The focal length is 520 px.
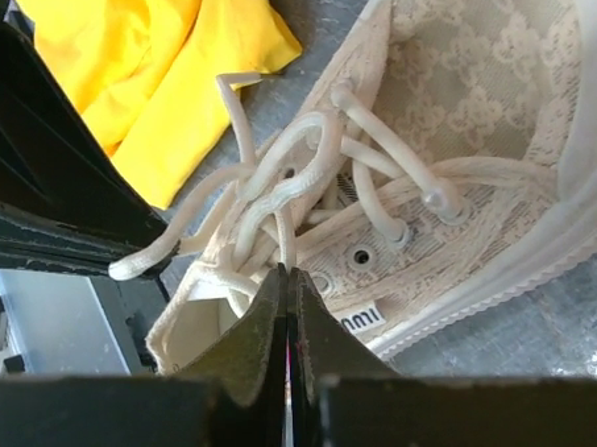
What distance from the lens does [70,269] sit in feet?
0.468

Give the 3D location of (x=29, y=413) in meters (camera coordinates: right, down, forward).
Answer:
(-0.018, 0.012, 0.034)

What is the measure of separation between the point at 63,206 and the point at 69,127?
0.027 meters

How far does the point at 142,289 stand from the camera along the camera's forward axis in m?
0.421

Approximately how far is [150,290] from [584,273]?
325 millimetres

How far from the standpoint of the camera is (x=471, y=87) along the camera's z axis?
147 mm

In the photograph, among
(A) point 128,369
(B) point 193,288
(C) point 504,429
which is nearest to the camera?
(C) point 504,429

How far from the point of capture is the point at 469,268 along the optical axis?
0.146 meters

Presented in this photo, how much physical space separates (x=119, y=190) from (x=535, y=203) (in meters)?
0.116

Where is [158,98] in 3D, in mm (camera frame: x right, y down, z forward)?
(-84, -75, 306)

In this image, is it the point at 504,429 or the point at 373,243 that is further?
the point at 373,243

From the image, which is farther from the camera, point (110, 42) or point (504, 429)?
point (110, 42)

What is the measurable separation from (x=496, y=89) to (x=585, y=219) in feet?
0.138

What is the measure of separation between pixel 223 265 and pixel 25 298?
2.211ft

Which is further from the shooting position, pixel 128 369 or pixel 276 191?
pixel 128 369

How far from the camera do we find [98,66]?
342mm

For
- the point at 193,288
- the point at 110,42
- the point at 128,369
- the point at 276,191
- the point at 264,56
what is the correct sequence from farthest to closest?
1. the point at 128,369
2. the point at 110,42
3. the point at 264,56
4. the point at 193,288
5. the point at 276,191

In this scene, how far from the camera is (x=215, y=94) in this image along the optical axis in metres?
0.276

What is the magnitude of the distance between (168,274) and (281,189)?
0.904 feet

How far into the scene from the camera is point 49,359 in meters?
0.679

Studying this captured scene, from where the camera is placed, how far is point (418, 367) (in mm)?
225

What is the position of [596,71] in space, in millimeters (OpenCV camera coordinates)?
(64, -32, 109)

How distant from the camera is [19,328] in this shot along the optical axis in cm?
78.3
